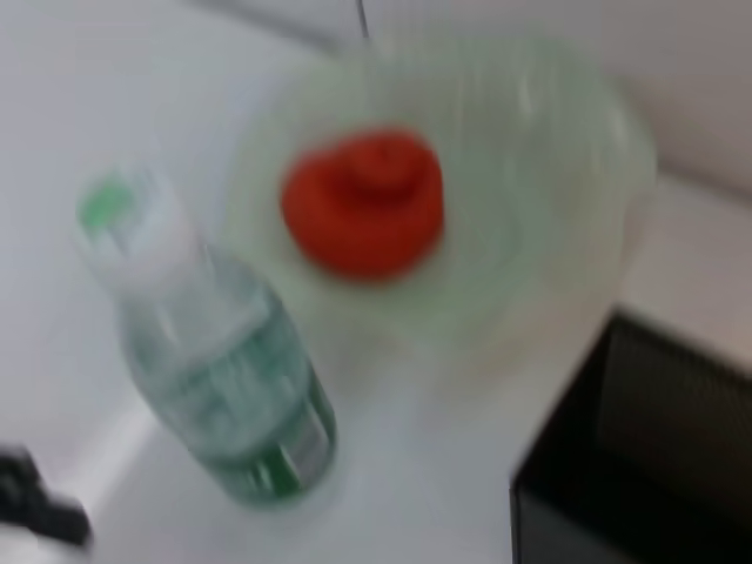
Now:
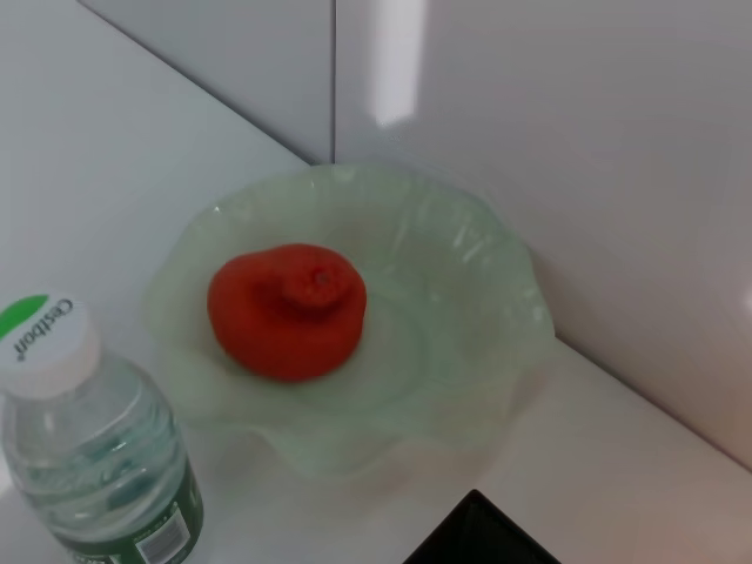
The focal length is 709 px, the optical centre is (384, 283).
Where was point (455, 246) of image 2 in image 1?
[521, 96]
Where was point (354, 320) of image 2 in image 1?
[435, 195]
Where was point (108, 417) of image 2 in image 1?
[222, 310]
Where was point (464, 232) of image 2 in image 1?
[528, 78]
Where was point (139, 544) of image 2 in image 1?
[283, 447]
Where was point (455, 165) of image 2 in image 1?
[502, 8]
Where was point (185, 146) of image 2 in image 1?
[214, 80]
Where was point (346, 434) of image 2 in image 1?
[455, 313]
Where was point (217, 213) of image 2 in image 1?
[269, 118]
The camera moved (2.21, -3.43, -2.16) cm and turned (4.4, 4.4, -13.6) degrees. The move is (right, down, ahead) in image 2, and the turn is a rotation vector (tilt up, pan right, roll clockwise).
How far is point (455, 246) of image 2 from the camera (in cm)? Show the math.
Same point in image 1: (521, 96)
Lens distortion: small
Corrected for the turn = (521, 96) rotated by (-4.4, -4.4, 13.6) degrees = (497, 185)
Parallax in y = 185 - 246 = -61 px
Pixels from centre = 185 - 283 = -98 px
Depth = (focal length * move down - pixels from centre * move ahead) / parallax = (709 * (-3.43) - (-98) * (-2.16)) / (-61) = (-2431.87 - 211.68) / (-61) = -2643.55 / (-61) = 43.3 cm
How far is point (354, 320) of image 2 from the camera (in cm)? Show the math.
Same point in image 1: (435, 195)
Lens distortion: small
Corrected for the turn = (435, 195) rotated by (-4.4, -4.4, 13.6) degrees = (393, 257)
Parallax in y = 257 - 320 = -63 px
Pixels from centre = 257 - 283 = -26 px
Depth = (focal length * move down - pixels from centre * move ahead) / parallax = (709 * (-3.43) - (-26) * (-2.16)) / (-63) = (-2431.87 - 56.16) / (-63) = -2488.03 / (-63) = 39.5 cm
